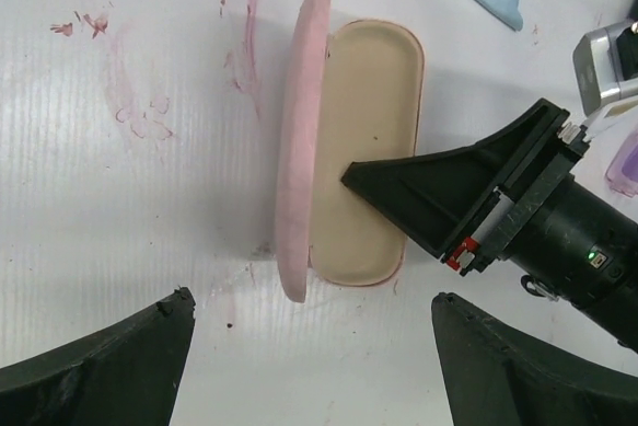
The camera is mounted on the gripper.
The off-center distance of the light blue cloth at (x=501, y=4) from the gripper centerline is 135 mm right.
The along-axis distance from the fingertips to the light blue cloth works out to 268 mm.
